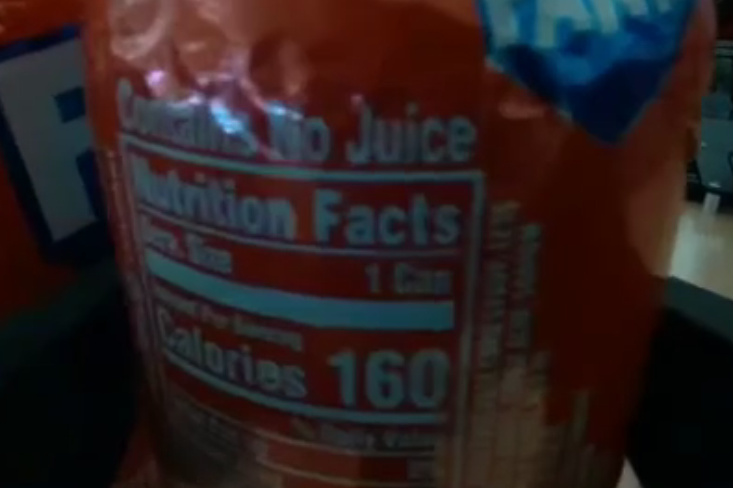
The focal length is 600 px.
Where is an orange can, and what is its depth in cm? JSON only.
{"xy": [390, 164], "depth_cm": 5.6}
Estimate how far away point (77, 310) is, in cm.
7.6
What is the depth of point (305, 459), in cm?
7.1
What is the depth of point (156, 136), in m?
0.062
